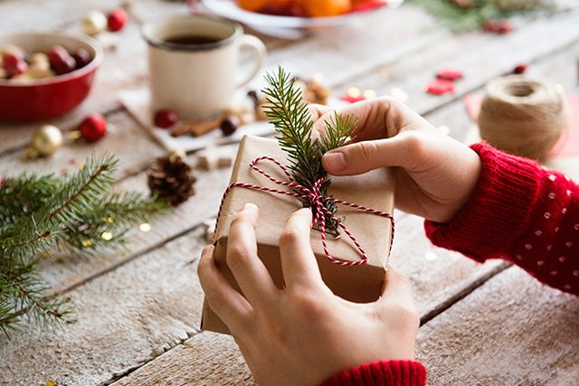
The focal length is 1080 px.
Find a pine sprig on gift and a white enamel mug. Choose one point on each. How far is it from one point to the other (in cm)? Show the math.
Pine sprig on gift: at (300, 134), depth ≈ 68.0 cm
White enamel mug: at (197, 64), depth ≈ 94.0 cm
Offset in the image plane ≈ 11.5 cm
Depth offset = 94.0 - 68.0 = 26.0 cm
Straight-line distance = √(offset in the image plane² + depth offset²) = √(11.5² + 26.0²) = 28.4 cm
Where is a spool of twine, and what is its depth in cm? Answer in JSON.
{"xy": [523, 116], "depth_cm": 87.5}
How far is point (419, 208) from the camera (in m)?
0.76
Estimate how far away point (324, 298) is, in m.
0.60
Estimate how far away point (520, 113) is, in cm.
87.5
